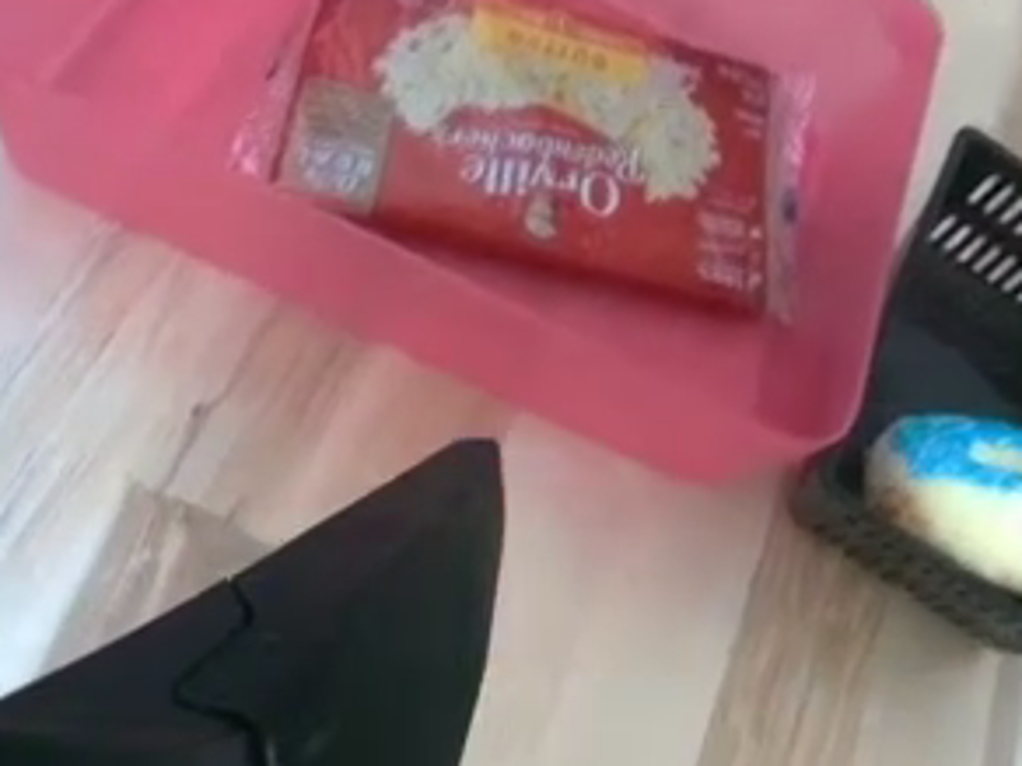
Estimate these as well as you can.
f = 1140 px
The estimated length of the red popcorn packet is seven inches.
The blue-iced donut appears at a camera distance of thirteen inches.
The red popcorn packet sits fifteen inches from the camera.
